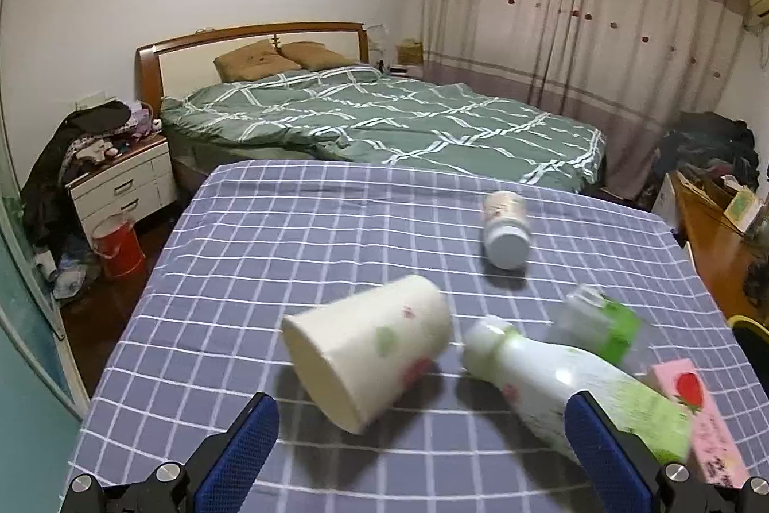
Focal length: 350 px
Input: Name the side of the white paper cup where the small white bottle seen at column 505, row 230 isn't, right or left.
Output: left
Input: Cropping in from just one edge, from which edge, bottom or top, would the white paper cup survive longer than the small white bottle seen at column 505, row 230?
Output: top
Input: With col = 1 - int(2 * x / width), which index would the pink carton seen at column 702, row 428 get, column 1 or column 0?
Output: column 0
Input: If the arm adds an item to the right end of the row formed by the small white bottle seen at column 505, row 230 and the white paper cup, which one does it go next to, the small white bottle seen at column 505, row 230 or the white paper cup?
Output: the small white bottle
